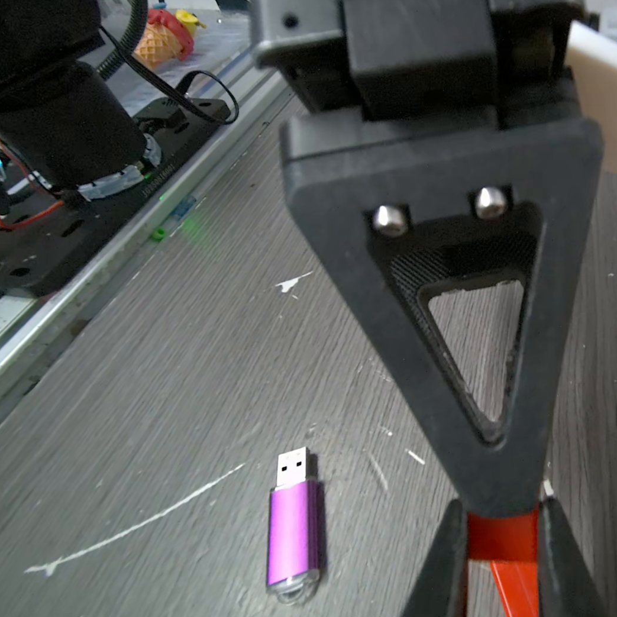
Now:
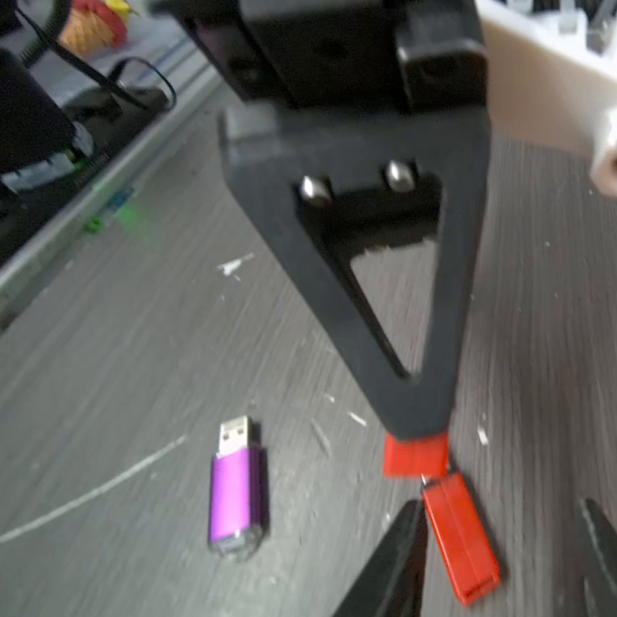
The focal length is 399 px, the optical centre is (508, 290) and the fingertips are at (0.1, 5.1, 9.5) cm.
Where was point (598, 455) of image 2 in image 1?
out of view
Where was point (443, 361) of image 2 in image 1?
[533, 426]
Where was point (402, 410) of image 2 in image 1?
[484, 481]
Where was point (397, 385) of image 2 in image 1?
[478, 451]
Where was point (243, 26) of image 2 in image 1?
[346, 75]
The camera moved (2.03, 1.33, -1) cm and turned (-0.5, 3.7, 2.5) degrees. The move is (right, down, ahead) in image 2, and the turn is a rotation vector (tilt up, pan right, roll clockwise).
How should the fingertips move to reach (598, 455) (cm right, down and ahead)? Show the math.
Same point in image 1: out of view, so can't triangulate
Estimated depth ≈ 17.0 cm
Right of the camera ≈ 3.9 cm
Down from the camera ≈ 6.6 cm
From the fingertips = (right, down, depth) − fingertips = (3.9, 6.6, 17.0) − (0.1, 5.1, 9.5) = (3.8, 1.5, 7.5) cm
Between the fingers? no
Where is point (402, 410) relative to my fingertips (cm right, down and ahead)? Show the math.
Same point in image 1: (484, 481)
Lens distortion: small
With the camera's turn undone = (484, 481) rotated by (0.5, -3.7, -2.5) degrees = (466, 479)
Shift in y = 479 − 410 = 69 px
Pixels from centre = 479 − 290 = 189 px
Depth = (focal length × move down − pixels from centre × move ahead) ÷ shift = (399 × 1.33 − 189 × (-1)) ÷ 69 = (530.67 − (-189)) ÷ 69 = 719.67 ÷ 69 = 10.4 cm
Right of the camera ≈ -2.7 cm
Down from the camera ≈ 2.9 cm
From the fingertips = (right, down, depth) − fingertips = (-2.7, 2.9, 10.4) − (0.1, 5.1, 9.5) = (-2.8, -2.2, 0.9) cm
Between the fingers? no
